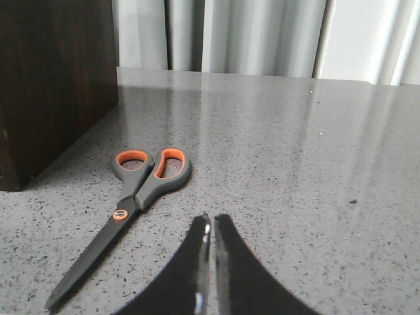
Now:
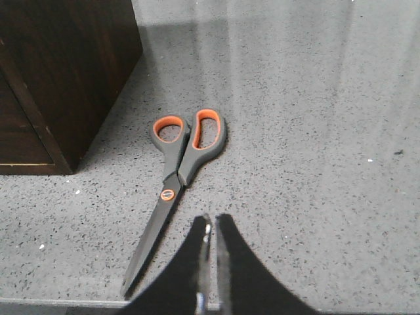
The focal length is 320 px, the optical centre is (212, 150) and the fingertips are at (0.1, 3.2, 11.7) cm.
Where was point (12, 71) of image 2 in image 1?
out of view
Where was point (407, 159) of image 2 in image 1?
[361, 208]
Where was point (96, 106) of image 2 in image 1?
[61, 133]
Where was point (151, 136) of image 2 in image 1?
[112, 165]
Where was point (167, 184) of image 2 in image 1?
[121, 205]
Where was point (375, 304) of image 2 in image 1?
out of view
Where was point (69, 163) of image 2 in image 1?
[18, 177]
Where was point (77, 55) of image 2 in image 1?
[53, 77]
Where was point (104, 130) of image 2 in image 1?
[64, 158]
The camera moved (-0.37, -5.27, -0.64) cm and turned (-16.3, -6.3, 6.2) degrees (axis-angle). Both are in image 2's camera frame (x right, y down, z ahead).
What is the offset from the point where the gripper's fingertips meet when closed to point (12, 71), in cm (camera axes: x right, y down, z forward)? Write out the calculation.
Match in image 1: out of view, so can't triangulate
Estimated depth ≈ 22.6 cm
Right of the camera ≈ -13.9 cm
Down from the camera ≈ -5.5 cm
From the fingertips = (right, down, depth) - fingertips = (-13.9, -5.5, 22.6) - (0.1, 3.2, 11.7) = (-14.0, -8.7, 10.9) cm
Is that point where the fingertips would close? no
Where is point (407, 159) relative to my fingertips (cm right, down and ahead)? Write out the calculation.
Match in image 1: (361, 208)
Lens distortion: small
Corrected for the turn = (361, 208) rotated by (16.3, 6.3, -6.2) degrees = (406, 98)
Disparity in y = 98 - 159 = -61 px
Pixels from centre = 98 - 150 = -52 px
Depth = (focal length · move down - pixels from centre · move ahead) / disparity = (320 · (-5.27) - (-52) · (-0.64)) / (-61) = (-1686.4 - 33.28) / (-61) = -1719.68 / (-61) = 28.2 cm
Right of the camera ≈ 16.9 cm
Down from the camera ≈ 0.8 cm
From the fingertips = (right, down, depth) - fingertips = (16.9, 0.8, 28.2) - (0.1, 3.2, 11.7) = (16.8, -2.4, 16.5) cm
Is that point where the fingertips would close? no
